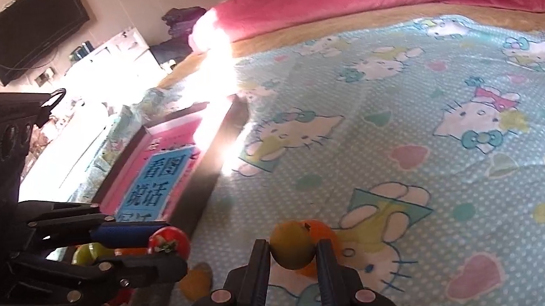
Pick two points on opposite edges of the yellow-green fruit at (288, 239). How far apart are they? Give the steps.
Actual size ~ 2.3 cm
Opposite edges: (282, 223), (300, 268)
Size in the image = sqrt((300 - 282)**2 + (268 - 223)**2) = 48 px
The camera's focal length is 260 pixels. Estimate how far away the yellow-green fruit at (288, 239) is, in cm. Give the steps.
Distance from the camera = focal length * actual size / size in the image = 260 * 2.3 / 48 = 12.5 cm
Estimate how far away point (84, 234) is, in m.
0.130
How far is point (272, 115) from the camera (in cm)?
32.2
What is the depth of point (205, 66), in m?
0.638
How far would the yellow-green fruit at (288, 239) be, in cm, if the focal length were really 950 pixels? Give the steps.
Distance from the camera = focal length * actual size / size in the image = 950 * 2.3 / 48 = 45.5 cm
